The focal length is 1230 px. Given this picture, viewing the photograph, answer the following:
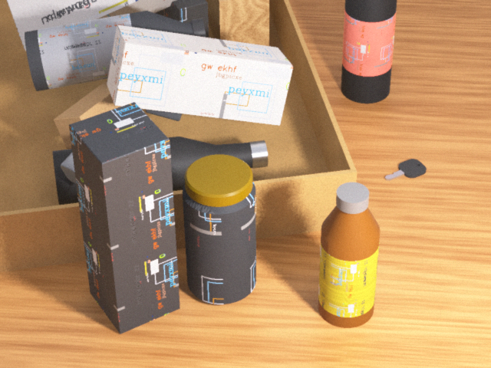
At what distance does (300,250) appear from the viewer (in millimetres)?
1287

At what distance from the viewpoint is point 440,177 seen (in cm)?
137.8

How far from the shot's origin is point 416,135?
143.8 cm

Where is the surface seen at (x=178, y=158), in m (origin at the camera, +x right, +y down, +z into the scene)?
(-0.072, -0.028, 1.319)

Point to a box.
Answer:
[198,75]

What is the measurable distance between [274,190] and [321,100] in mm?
163

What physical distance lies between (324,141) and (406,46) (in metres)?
0.262

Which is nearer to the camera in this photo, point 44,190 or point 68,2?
point 44,190

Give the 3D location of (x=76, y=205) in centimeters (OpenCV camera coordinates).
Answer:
(-16.9, 2.2, 123.1)

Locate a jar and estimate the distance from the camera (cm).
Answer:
[220,228], 115.5 cm

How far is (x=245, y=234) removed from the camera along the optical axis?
3.848 feet

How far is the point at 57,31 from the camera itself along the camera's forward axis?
1.390m

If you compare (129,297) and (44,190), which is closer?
(129,297)

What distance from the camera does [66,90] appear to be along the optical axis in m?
1.511

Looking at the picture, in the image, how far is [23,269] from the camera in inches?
49.96

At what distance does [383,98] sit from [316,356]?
0.430m

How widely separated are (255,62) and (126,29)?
0.146 m

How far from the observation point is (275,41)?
1.591m

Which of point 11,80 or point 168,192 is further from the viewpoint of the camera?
point 11,80
